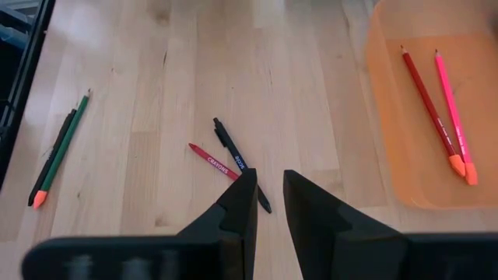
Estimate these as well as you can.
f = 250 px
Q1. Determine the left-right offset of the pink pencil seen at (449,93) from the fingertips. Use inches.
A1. For the pink pencil seen at (449,93): 9.8in right.

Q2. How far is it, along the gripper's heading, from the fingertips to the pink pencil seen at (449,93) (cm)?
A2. The pink pencil seen at (449,93) is 22.9cm ahead.

